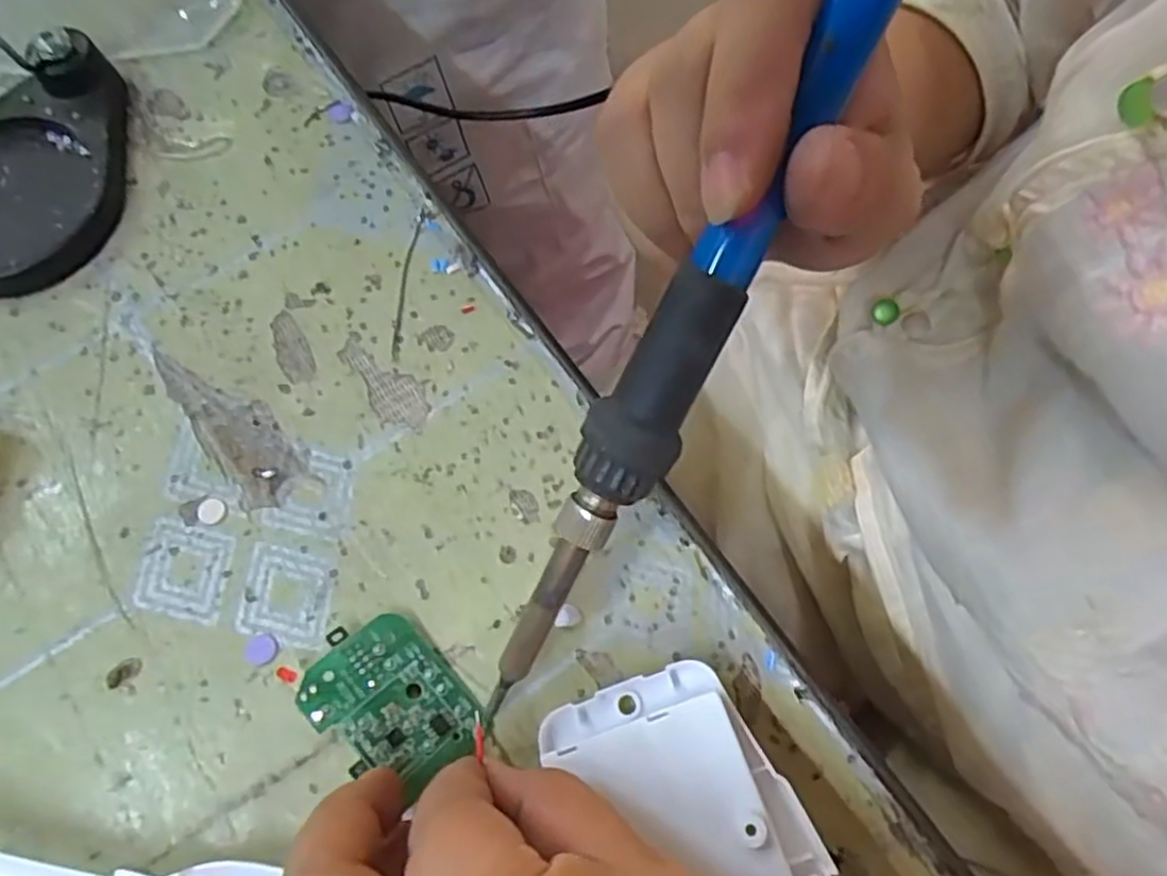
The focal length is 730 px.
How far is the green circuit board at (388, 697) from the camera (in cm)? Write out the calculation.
Endpoints: (338, 643), (444, 768)
True size ≈ 4.2 cm
Size in pixels = √((444 − 338)² + (768 − 643)²) = 164 px
Depth = focal length × true size / size in pixels = 730 × 4.2 / 164 = 18.7 cm
